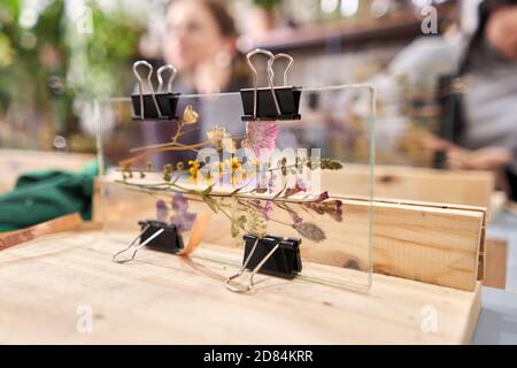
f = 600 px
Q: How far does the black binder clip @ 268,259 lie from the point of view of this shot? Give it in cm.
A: 36.4 cm
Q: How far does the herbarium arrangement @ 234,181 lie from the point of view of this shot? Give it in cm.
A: 36.8 cm
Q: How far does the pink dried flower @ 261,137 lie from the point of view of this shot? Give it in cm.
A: 35.5 cm
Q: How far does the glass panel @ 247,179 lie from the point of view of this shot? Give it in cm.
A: 36.4 cm
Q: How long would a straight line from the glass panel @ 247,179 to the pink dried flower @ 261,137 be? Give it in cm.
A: 2.8 cm
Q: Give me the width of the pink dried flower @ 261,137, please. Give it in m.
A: 0.020 m
